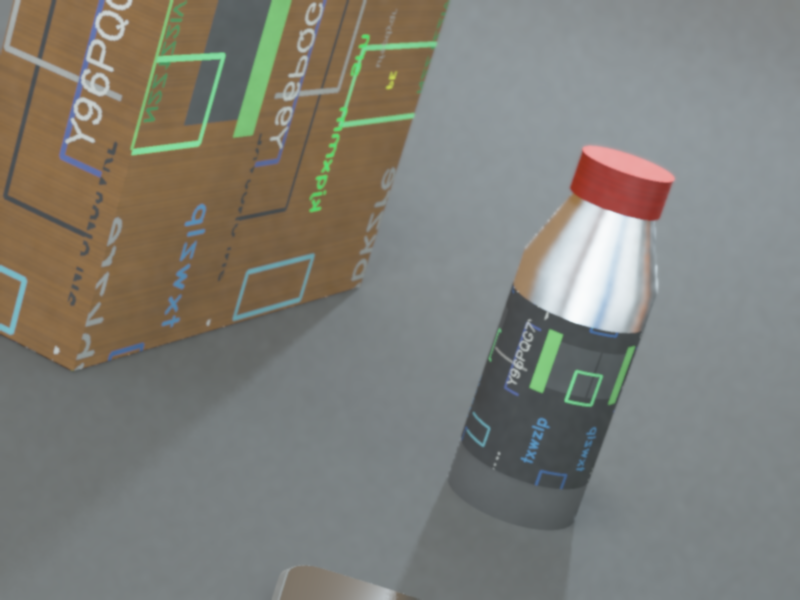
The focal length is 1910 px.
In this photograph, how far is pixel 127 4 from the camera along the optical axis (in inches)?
23.07

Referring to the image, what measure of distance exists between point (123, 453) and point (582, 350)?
0.144 m

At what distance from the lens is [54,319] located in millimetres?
616

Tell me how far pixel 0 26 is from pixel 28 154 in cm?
45.2

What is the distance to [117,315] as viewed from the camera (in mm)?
626

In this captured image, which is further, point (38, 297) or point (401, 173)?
point (401, 173)

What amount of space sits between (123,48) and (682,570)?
0.243 m

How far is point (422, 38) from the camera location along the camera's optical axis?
0.748 metres

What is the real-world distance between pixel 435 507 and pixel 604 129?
0.724 m

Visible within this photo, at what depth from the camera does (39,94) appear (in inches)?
23.84

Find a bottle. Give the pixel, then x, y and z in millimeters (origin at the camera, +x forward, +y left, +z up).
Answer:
(564, 346), at (590, -51, -14)

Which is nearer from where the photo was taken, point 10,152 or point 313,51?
point 10,152

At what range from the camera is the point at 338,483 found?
59.7cm

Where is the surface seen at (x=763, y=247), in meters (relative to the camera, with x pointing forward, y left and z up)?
(1.097, -0.209, 0.030)

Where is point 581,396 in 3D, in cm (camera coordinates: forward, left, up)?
(59.5, -5.7, -3.0)

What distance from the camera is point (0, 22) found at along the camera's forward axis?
1.049 meters

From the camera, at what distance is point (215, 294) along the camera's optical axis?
0.681 metres

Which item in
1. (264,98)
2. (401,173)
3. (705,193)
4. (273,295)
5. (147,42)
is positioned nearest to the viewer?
(147,42)
